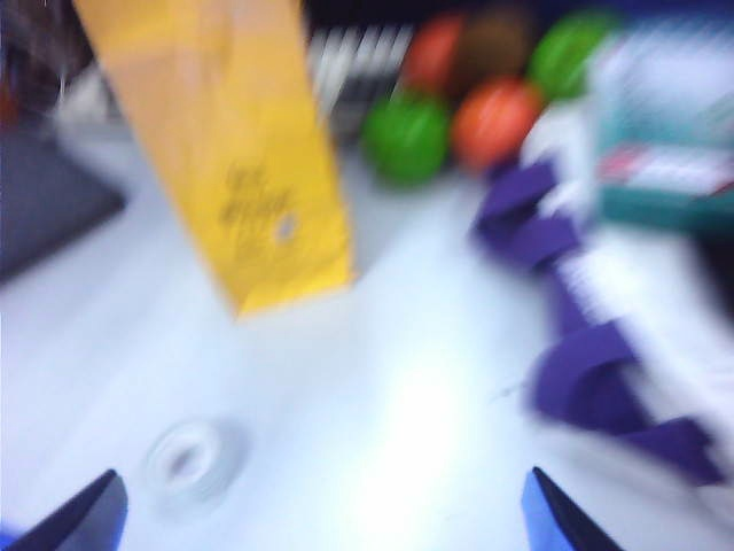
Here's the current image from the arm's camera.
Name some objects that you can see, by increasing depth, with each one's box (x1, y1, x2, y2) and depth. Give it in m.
1. purple ribbon: [475, 162, 725, 486]; 0.265 m
2. yellow box: [75, 0, 352, 312]; 0.271 m
3. white tape roll: [146, 421, 244, 513]; 0.312 m
4. brown ball: [447, 6, 536, 99]; 0.419 m
5. green ball: [529, 10, 620, 101]; 0.424 m
6. orange ball: [452, 78, 542, 171]; 0.432 m
7. green ball: [362, 94, 450, 187]; 0.441 m
8. orange ball: [403, 14, 464, 95]; 0.470 m

